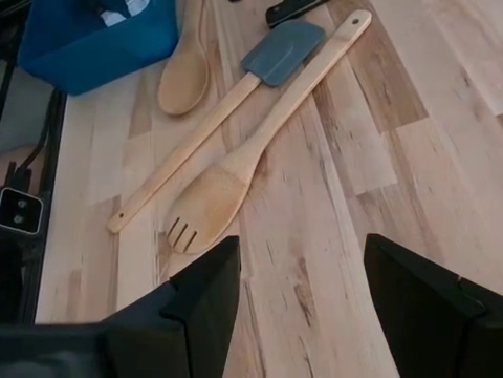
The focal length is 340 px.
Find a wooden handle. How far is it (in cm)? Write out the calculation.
Location: (249, 82)
Opposite edges: (109, 229), (255, 76)
Size in pixels = sqrt((255 - 109)**2 + (229 - 76)**2) = 211 px
Actual size ~ 21.7 cm
Distance from the camera = focal length * actual size / size in pixels = 340 * 21.7 / 211 = 35.0 cm
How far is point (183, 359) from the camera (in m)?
0.057
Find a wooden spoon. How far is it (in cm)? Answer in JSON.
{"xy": [183, 82], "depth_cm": 39.4}
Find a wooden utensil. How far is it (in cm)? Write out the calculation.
Location: (291, 41)
Opposite edges: (107, 226), (310, 23)
Size in pixels = sqrt((310 - 107)**2 + (226 - 23)**2) = 287 px
Actual size ~ 30.1 cm
Distance from the camera = focal length * actual size / size in pixels = 340 * 30.1 / 287 = 35.7 cm
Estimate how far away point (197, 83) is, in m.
0.387
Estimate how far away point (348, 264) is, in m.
0.259
